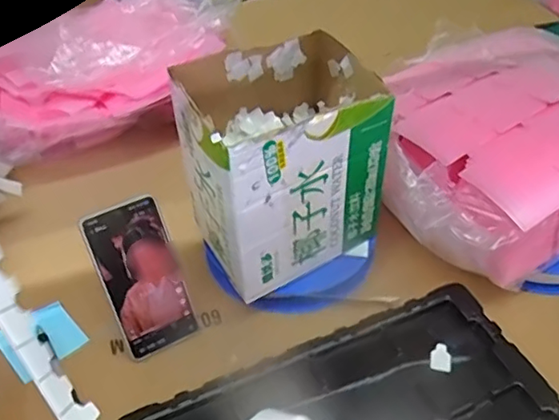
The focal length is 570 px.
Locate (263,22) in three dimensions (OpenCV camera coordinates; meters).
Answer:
(-0.035, -0.394, 1.207)

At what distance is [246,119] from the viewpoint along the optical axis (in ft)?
2.06

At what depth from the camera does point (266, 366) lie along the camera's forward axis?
540 millimetres

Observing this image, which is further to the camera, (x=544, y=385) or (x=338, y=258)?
(x=338, y=258)

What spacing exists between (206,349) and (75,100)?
1.519ft

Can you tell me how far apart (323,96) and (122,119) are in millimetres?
325

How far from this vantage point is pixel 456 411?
0.51 m

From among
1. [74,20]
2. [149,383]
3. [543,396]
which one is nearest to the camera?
[543,396]

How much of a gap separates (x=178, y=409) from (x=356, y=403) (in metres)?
0.16

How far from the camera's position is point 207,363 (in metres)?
0.60

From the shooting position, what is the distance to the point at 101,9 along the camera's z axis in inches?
39.96

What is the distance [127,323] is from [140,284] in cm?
4.3

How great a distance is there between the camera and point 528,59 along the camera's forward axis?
727 millimetres

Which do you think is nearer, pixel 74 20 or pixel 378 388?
pixel 378 388

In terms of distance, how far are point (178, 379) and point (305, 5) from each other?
2.954 ft

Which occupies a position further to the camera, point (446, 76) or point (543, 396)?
point (446, 76)

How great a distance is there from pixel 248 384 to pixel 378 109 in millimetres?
284

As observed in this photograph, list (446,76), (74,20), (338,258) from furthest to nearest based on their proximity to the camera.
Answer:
(74,20), (446,76), (338,258)

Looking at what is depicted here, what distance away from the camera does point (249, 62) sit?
0.60 metres

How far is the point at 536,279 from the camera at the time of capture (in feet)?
2.20

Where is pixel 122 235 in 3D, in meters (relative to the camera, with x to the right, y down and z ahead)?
(-0.156, 0.025, 0.570)

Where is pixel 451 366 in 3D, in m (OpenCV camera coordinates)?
(0.163, 0.149, 0.544)

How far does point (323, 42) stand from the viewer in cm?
61.3
